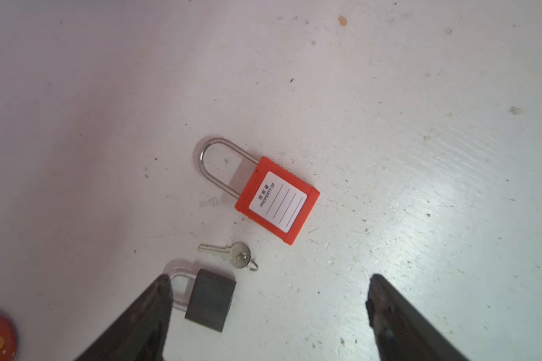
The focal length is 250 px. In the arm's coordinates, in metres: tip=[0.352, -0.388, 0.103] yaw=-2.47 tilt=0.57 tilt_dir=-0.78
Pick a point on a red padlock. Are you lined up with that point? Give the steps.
Red padlock: at (278, 200)
Where the gripper would land: (275, 235)
Gap right in the image ≈ 0.003 m
Gap up in the image ≈ 0.026 m
Image right, in the arm's axes = (cos(yaw), sin(yaw)) = (cos(-2.47), sin(-2.47)) = (-0.783, -0.622)
Image up, in the arm's axes = (-sin(yaw), cos(yaw)) = (0.622, -0.783)
Move = gap right * image right + gap up * image up = 0.003 * (-0.783, -0.622) + 0.026 * (0.622, -0.783) = (0.014, -0.022) m
New position = tip + move = (0.352, -0.388) + (0.014, -0.022) = (0.366, -0.410) m
Length of the move = sqrt(0.014^2 + (-0.022)^2) = 0.026 m
Lined up (within 0.02 m)? 0.026 >= 0.02, so no
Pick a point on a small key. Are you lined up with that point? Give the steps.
Small key: at (236, 252)
Where the gripper would land: (275, 235)
Gap right in the image ≈ -0.029 m
Gap up in the image ≈ -0.011 m
Image right, in the arm's axes = (cos(yaw), sin(yaw)) = (cos(-2.47), sin(-2.47)) = (-0.783, -0.622)
Image up, in the arm's axes = (-sin(yaw), cos(yaw)) = (0.622, -0.783)
Move = gap right * image right + gap up * image up = -0.029 * (-0.783, -0.622) + (-0.011) * (0.622, -0.783) = (0.016, 0.027) m
New position = tip + move = (0.352, -0.388) + (0.016, 0.027) = (0.368, -0.361) m
Length of the move = sqrt(0.016^2 + 0.027^2) = 0.031 m
Lined up (within 0.02 m)? 0.031 >= 0.02, so no
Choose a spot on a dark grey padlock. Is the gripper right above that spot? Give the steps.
Dark grey padlock: at (206, 310)
Where the gripper would land: (275, 235)
Gap right in the image ≈ -0.049 m
Gap up in the image ≈ -0.045 m
Image right, in the arm's axes = (cos(yaw), sin(yaw)) = (cos(-2.47), sin(-2.47)) = (-0.783, -0.622)
Image up, in the arm's axes = (-sin(yaw), cos(yaw)) = (0.622, -0.783)
Move = gap right * image right + gap up * image up = -0.049 * (-0.783, -0.622) + (-0.045) * (0.622, -0.783) = (0.010, 0.066) m
New position = tip + move = (0.352, -0.388) + (0.010, 0.066) = (0.362, -0.322) m
Length of the move = sqrt(0.010^2 + 0.066^2) = 0.067 m
Lined up (within 0.02 m)? 0.067 >= 0.02, so no
